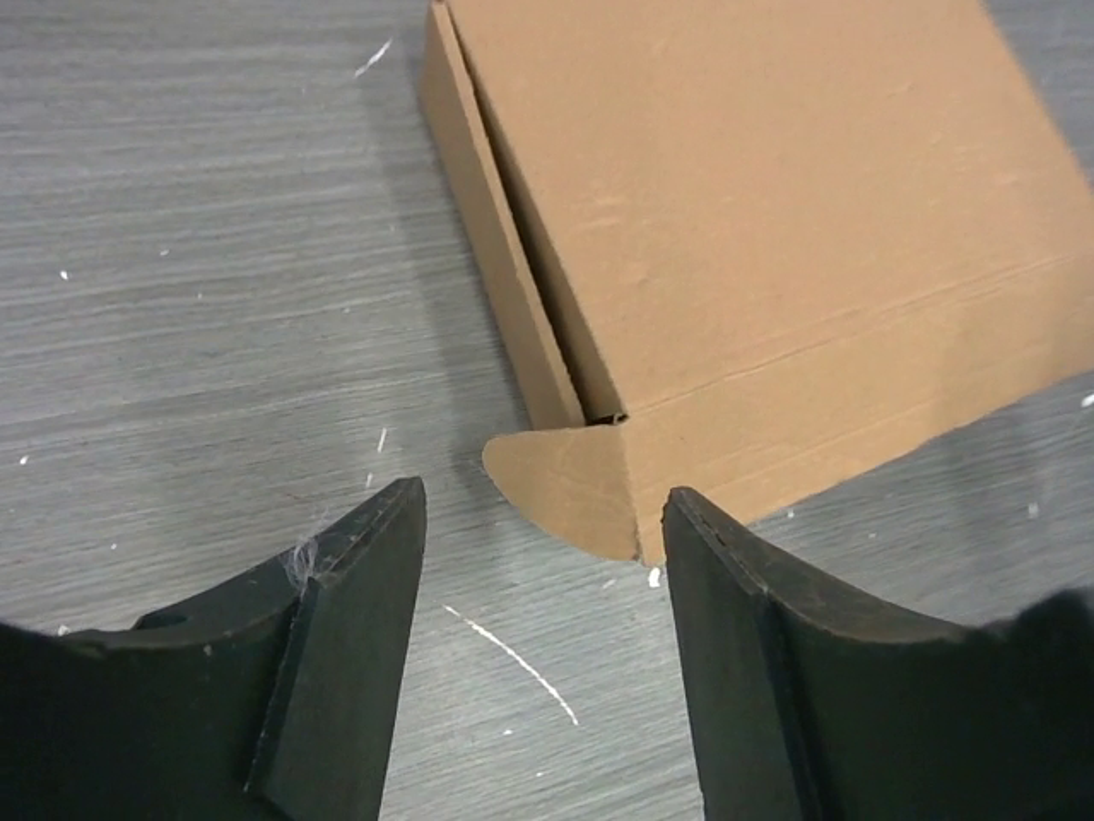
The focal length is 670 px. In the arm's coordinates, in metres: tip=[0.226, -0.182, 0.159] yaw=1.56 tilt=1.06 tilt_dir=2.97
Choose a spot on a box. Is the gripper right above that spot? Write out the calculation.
Box: at (780, 235)
Spot straight below the gripper: (445, 503)
Error right in the picture ≈ 0.113 m
Error up in the picture ≈ 0.101 m
Picture right, in the arm's axes = (cos(yaw), sin(yaw)) = (cos(1.56), sin(1.56)) = (0.011, 1.000)
Picture up, in the arm's axes = (-sin(yaw), cos(yaw)) = (-1.000, 0.011)
Move = error right * picture right + error up * picture up = 0.113 * (0.011, 1.000) + 0.101 * (-1.000, 0.011) = (-0.100, 0.114) m
Target = tip + move = (0.226, -0.182) + (-0.100, 0.114) = (0.126, -0.068) m
Distance to move = sqrt((-0.100)^2 + 0.114^2) = 0.152 m
Lined up (within 0.02 m)? 0.152 >= 0.02, so no
